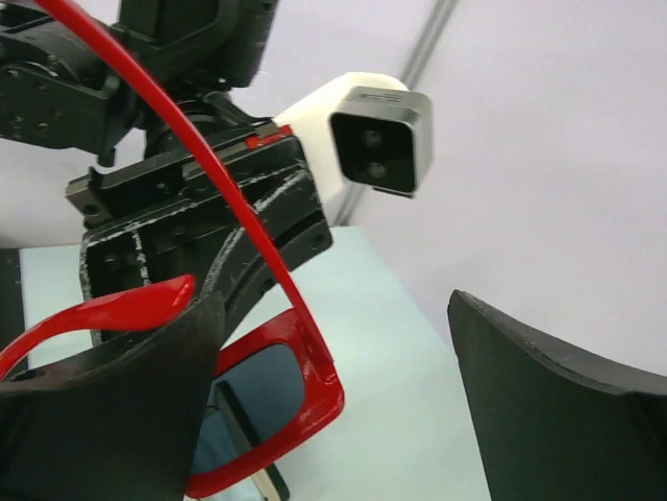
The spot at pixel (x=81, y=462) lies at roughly 7.0 centimeters from the camera.
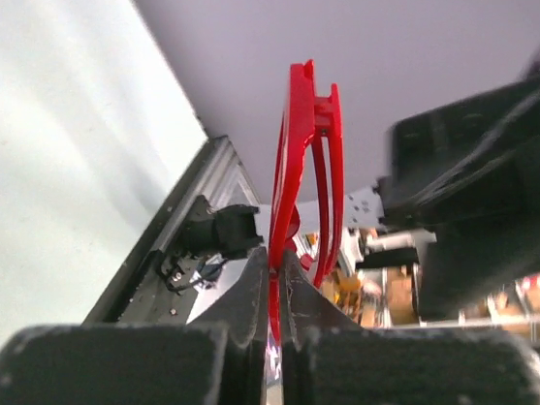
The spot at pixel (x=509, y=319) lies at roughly 375.2 centimeters from the camera.
